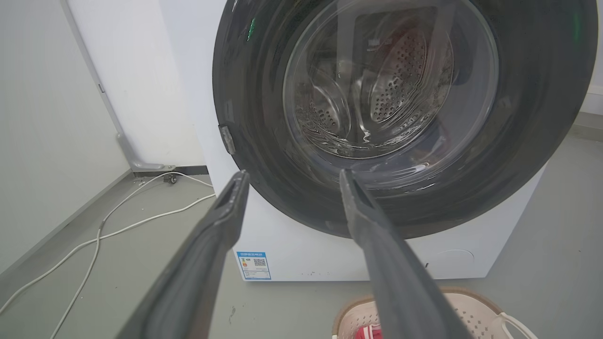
Q1. Pixel <48, 141> is how far from the camera? In mm, please. Answer in JSON.
A1. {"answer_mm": 734}

Q2. From where this photo was taken, how far away is pixel <317, 21>? In mm, please. Answer in JSON.
A2. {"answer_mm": 303}

Q3. From where the camera is, is pixel <134, 35> the more distant one compared to pixel <263, 233>? Answer in JSON.
A3. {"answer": true}

